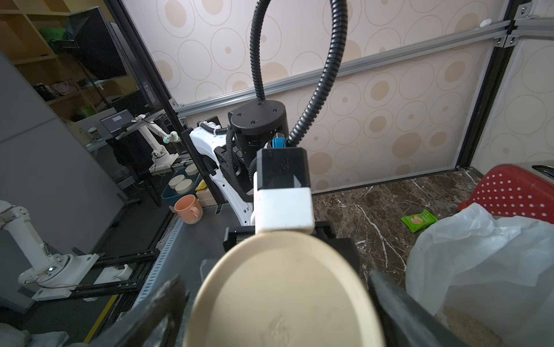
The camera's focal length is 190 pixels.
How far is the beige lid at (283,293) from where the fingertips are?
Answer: 0.4 inches
